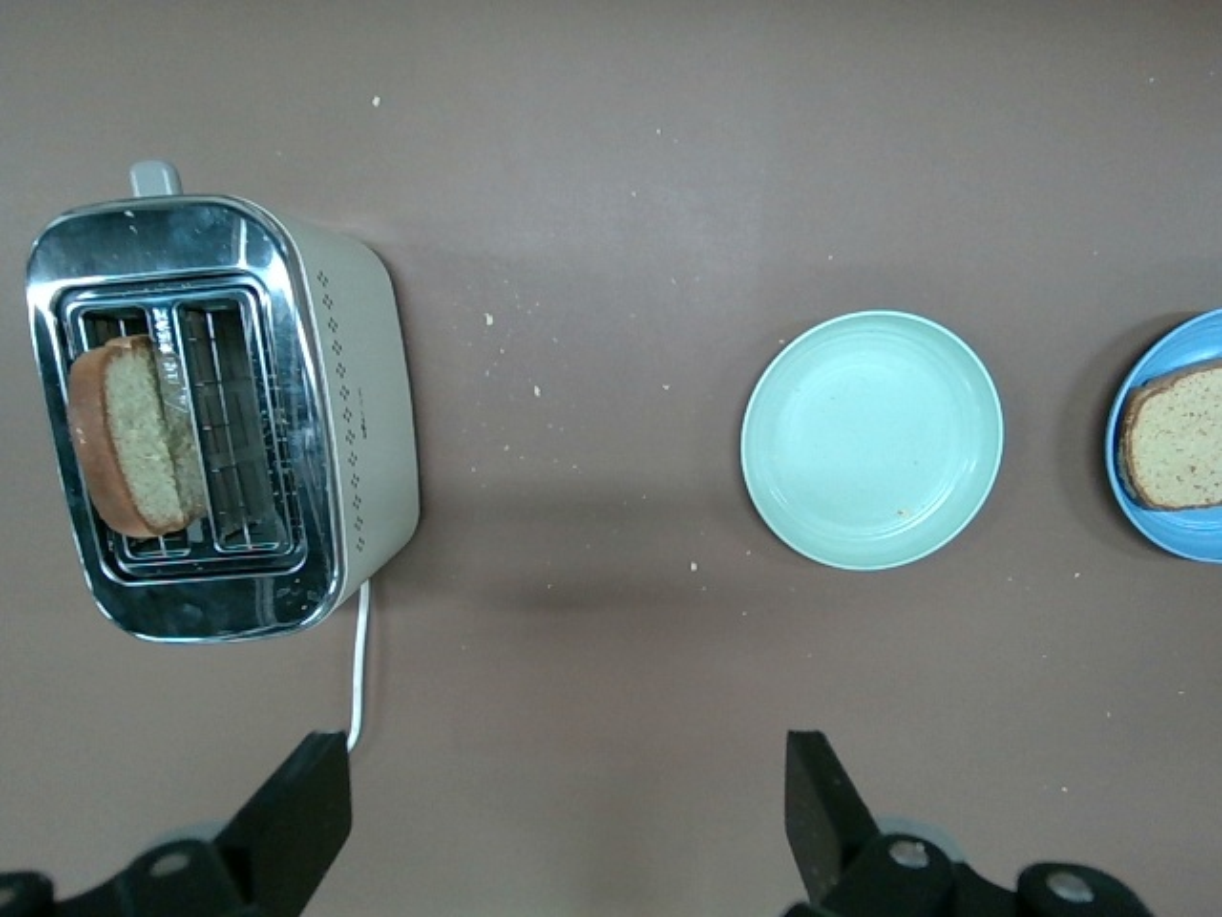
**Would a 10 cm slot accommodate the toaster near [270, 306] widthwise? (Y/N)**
N.

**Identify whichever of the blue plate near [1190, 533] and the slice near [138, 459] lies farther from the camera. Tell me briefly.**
Probably the blue plate.

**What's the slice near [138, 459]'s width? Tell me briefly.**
Around 6.2 cm, I'd say.

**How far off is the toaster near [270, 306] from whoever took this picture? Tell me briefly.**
Approximately 39.2 cm.

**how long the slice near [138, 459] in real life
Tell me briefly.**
9.9 cm, roughly.

